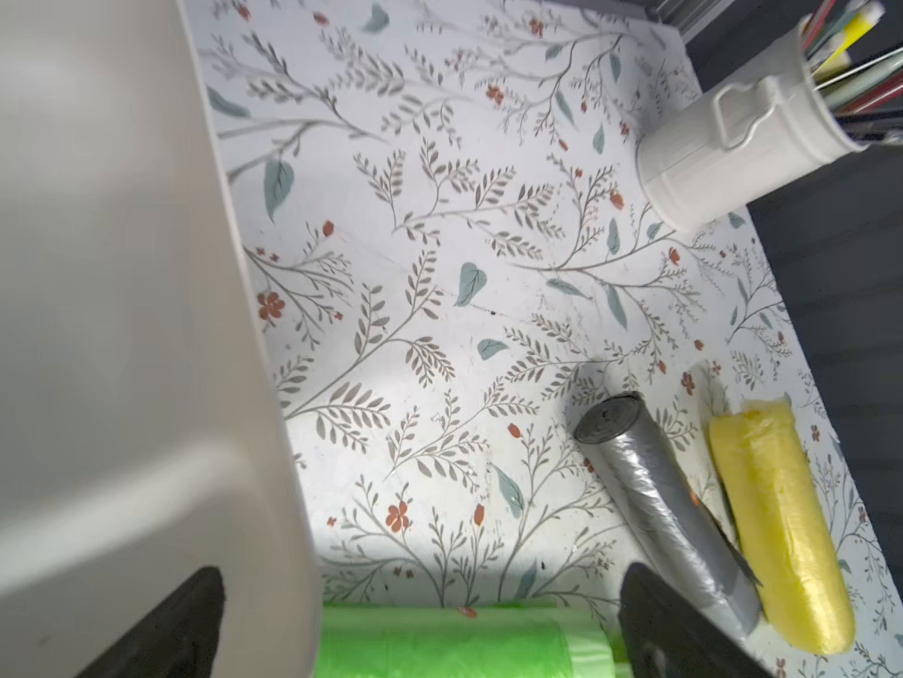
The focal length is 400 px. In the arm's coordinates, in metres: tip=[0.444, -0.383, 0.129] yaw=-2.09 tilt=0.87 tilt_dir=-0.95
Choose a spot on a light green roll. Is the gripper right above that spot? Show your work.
Light green roll: at (404, 660)
Spot straight below the gripper: (323, 541)
Error right in the picture: about 0.024 m
Error up in the picture: about -0.037 m
Picture right, in the arm's axes = (cos(yaw), sin(yaw)) = (cos(-2.09), sin(-2.09)) = (-0.496, -0.868)
Picture up, in the arm's axes = (-sin(yaw), cos(yaw)) = (0.868, -0.496)
Move = error right * picture right + error up * picture up = 0.024 * (-0.496, -0.868) + (-0.037) * (0.868, -0.496) = (-0.044, -0.002) m
Goal = tip + move = (0.444, -0.383) + (-0.044, -0.002) = (0.400, -0.385) m
Distance to move = sqrt((-0.044)^2 + (-0.002)^2) = 0.044 m
Lined up (within 0.02 m)? 0.044 >= 0.02, so no
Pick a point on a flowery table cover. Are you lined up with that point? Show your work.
Flowery table cover: at (476, 282)
Spot straight below the gripper: (323, 541)
Error right in the picture: about 0.085 m
Error up in the picture: about 0.134 m
Picture right, in the arm's axes = (cos(yaw), sin(yaw)) = (cos(-2.09), sin(-2.09)) = (-0.496, -0.868)
Picture up, in the arm's axes = (-sin(yaw), cos(yaw)) = (0.868, -0.496)
Move = error right * picture right + error up * picture up = 0.085 * (-0.496, -0.868) + 0.134 * (0.868, -0.496) = (0.074, -0.140) m
Goal = tip + move = (0.444, -0.383) + (0.074, -0.140) = (0.518, -0.523) m
Distance to move = sqrt(0.074^2 + (-0.140)^2) = 0.158 m
Lined up (within 0.02 m)? 0.158 >= 0.02, so no
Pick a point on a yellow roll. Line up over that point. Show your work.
Yellow roll: at (755, 444)
Spot straight below the gripper: (323, 541)
Error right in the picture: about 0.292 m
Error up in the picture: about 0.047 m
Picture right, in the arm's axes = (cos(yaw), sin(yaw)) = (cos(-2.09), sin(-2.09)) = (-0.496, -0.868)
Picture up, in the arm's axes = (-sin(yaw), cos(yaw)) = (0.868, -0.496)
Move = error right * picture right + error up * picture up = 0.292 * (-0.496, -0.868) + 0.047 * (0.868, -0.496) = (-0.104, -0.277) m
Goal = tip + move = (0.444, -0.383) + (-0.104, -0.277) = (0.340, -0.660) m
Distance to move = sqrt((-0.104)^2 + (-0.277)^2) = 0.296 m
Lined up before the move (within 0.02 m)? 0.296 >= 0.02, so no
